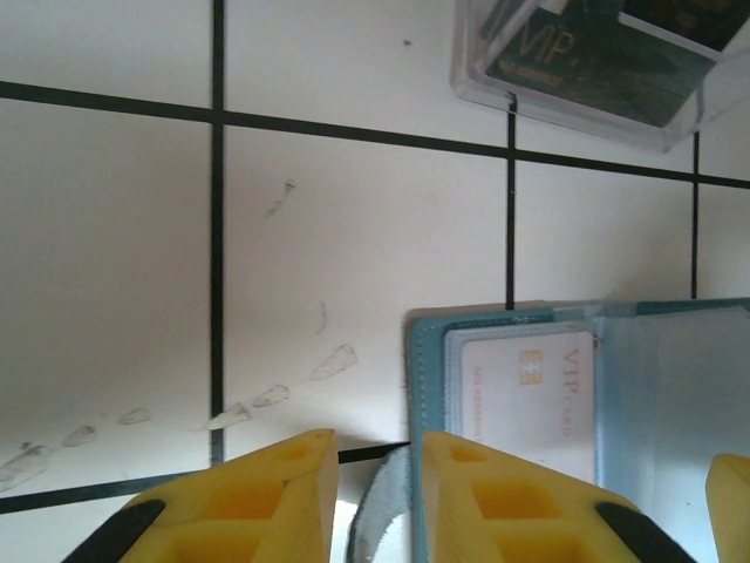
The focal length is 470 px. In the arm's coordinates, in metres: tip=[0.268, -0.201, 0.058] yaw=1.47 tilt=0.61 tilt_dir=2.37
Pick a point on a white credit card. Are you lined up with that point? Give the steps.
White credit card: at (527, 393)
Going straight down, the gripper lands at: (312, 399)
Gap right in the image ≈ 0.074 m
Gap up in the image ≈ -0.004 m
Image right, in the arm's axes = (cos(yaw), sin(yaw)) = (cos(1.47), sin(1.47)) = (0.101, 0.995)
Image up, in the arm's axes = (-sin(yaw), cos(yaw)) = (-0.995, 0.101)
Move = gap right × image right + gap up × image up = 0.074 × (0.101, 0.995) + (-0.004) × (-0.995, 0.101) = (0.011, 0.073) m
Goal = tip + move = (0.268, -0.201) + (0.011, 0.073) = (0.279, -0.128) m
Distance to move = √(0.011² + 0.073²) = 0.074 m
Lined up (within 0.02 m)? 0.074 ≥ 0.02, so no
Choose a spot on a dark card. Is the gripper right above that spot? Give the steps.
Dark card: at (586, 53)
Going straight down, the gripper lands at: (312, 399)
Gap right in the image ≈ 0.081 m
Gap up in the image ≈ 0.108 m
Image right, in the arm's axes = (cos(yaw), sin(yaw)) = (cos(1.47), sin(1.47)) = (0.101, 0.995)
Image up, in the arm's axes = (-sin(yaw), cos(yaw)) = (-0.995, 0.101)
Move = gap right × image right + gap up × image up = 0.081 × (0.101, 0.995) + 0.108 × (-0.995, 0.101) = (-0.099, 0.092) m
Goal = tip + move = (0.268, -0.201) + (-0.099, 0.092) = (0.169, -0.109) m
Distance to move = √((-0.099)² + 0.092²) = 0.135 m
Lined up (within 0.02 m)? 0.135 ≥ 0.02, so no
